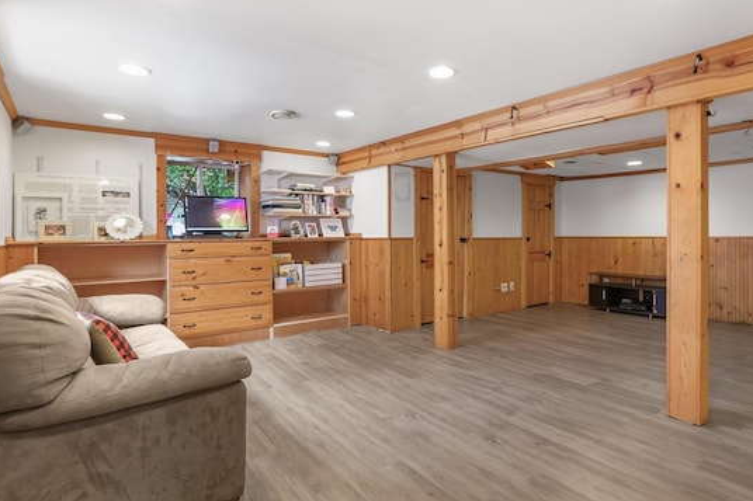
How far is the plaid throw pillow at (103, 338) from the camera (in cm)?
196.3
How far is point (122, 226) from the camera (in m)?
4.180
